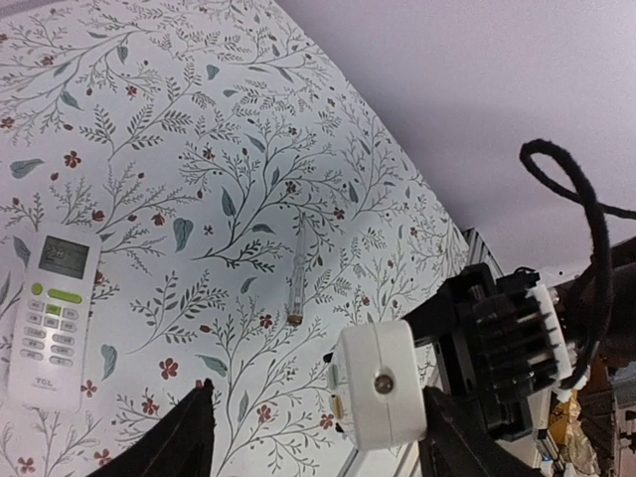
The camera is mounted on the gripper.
The distance from the camera to the white remote control seen at (52, 320) comes out to 18.5 cm.
To reach the white remote control seen at (52, 320), the hand has to go left.
